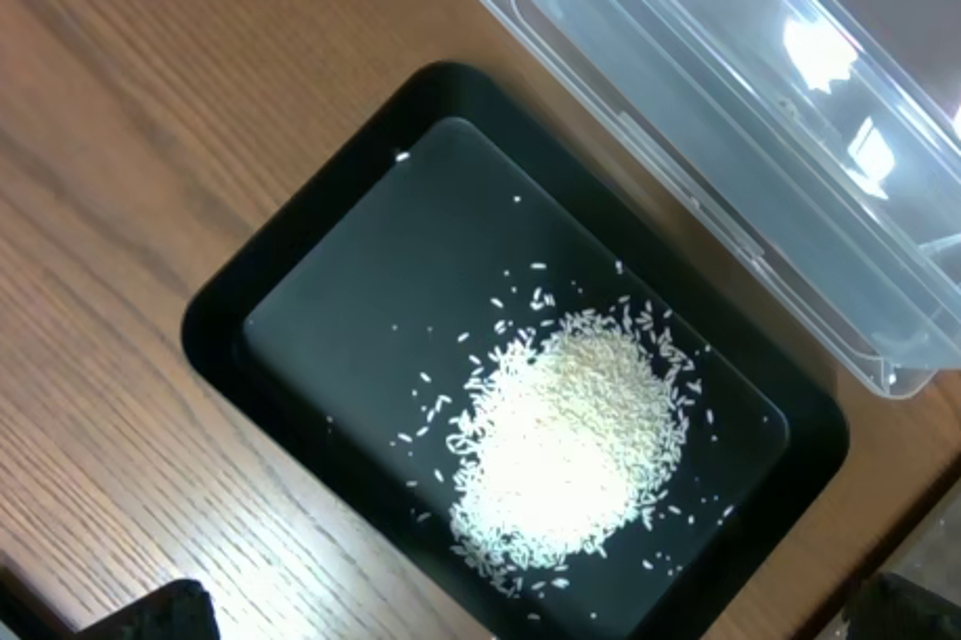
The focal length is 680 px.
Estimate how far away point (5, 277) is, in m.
0.326
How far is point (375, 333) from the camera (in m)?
0.341
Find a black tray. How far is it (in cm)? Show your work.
Pixel: (451, 201)
Edge pixels: (302, 188), (743, 583)
Apparent size = sqrt((743 - 302)**2 + (583 - 188)**2) = 592 px
True size ~ 29.5 cm
Distance = focal length * true size / apparent size = 680 * 29.5 / 592 = 33.9 cm
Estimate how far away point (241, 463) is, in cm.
33.3
